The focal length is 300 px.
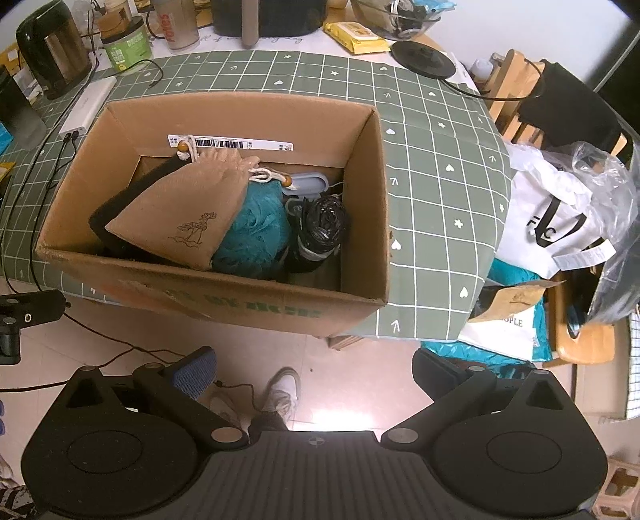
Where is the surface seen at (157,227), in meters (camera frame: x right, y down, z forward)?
(-0.118, -0.038, 0.198)

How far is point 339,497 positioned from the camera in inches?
1.57

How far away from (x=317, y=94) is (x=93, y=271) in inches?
17.09

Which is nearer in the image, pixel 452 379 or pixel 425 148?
pixel 452 379

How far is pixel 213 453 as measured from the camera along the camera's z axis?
4.9 centimetres

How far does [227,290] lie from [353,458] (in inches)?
5.91

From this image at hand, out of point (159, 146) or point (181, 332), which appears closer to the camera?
point (159, 146)

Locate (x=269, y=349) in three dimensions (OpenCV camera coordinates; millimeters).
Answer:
(-169, 250, 1040)

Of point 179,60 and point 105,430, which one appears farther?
point 179,60

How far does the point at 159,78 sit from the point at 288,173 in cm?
43.5

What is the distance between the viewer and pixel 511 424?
53 millimetres

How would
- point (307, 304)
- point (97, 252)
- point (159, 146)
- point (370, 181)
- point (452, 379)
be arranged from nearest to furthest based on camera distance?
point (452, 379) → point (307, 304) → point (370, 181) → point (97, 252) → point (159, 146)

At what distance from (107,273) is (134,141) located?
16.4 centimetres

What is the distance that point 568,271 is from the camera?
0.709 m

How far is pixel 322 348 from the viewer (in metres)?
1.060

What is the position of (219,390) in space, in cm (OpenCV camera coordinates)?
(-34.0, 39.1, 96.3)

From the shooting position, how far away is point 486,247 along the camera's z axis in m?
0.381

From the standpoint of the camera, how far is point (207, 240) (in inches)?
7.91

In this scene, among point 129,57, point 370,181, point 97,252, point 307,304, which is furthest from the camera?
point 129,57

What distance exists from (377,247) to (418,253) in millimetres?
200

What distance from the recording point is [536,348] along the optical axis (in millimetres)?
656

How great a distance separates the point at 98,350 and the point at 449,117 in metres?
1.371

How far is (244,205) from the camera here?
25.5 centimetres
